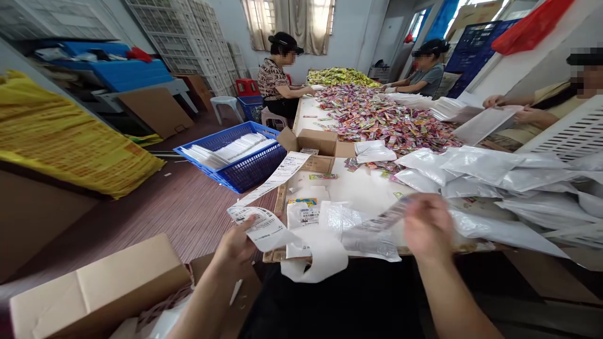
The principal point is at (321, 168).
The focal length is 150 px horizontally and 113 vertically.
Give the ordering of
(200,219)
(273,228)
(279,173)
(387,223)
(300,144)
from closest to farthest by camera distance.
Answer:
(387,223) < (273,228) < (279,173) < (300,144) < (200,219)

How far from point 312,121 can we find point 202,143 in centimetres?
87.4

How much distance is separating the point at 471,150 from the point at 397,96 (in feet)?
3.413

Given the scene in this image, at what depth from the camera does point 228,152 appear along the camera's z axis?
1233 mm

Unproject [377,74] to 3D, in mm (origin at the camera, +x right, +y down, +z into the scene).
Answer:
(1391, -3101, 3729)

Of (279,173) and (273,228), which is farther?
(279,173)

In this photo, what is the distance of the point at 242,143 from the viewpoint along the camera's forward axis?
131.4 cm

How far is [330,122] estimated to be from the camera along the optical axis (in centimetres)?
104.6

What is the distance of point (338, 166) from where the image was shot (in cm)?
67.4

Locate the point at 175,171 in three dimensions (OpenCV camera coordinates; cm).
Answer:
(-152.2, 4.7, 155.3)

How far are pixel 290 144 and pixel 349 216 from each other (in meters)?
0.384

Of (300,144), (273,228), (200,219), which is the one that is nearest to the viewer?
(273,228)

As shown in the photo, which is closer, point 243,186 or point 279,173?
point 279,173

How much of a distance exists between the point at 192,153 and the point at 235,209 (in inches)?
31.36

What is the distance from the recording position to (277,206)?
18.50 inches

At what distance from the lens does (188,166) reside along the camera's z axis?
1546mm

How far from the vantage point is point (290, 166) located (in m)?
0.485

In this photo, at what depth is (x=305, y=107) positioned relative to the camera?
1311 millimetres

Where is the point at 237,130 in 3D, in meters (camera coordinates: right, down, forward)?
(-0.768, -0.448, 1.354)

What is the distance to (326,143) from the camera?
0.651 m

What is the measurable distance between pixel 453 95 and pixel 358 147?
142.69 inches

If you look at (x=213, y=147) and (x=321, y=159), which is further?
(x=213, y=147)

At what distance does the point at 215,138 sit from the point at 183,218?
32.70 inches
